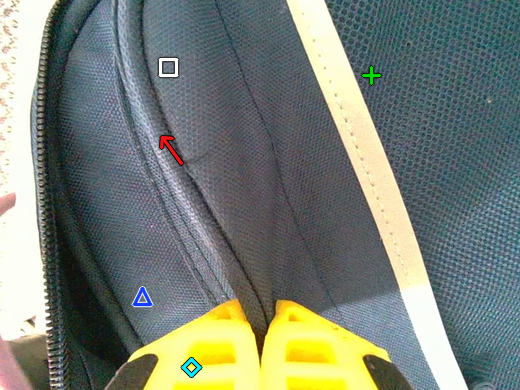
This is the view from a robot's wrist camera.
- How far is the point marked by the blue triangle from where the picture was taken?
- 114 mm.
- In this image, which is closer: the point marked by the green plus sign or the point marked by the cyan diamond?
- The point marked by the cyan diamond.
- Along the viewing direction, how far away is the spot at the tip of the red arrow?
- 79 mm.
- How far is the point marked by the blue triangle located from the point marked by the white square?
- 78 mm.
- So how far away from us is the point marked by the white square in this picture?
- 81 mm.
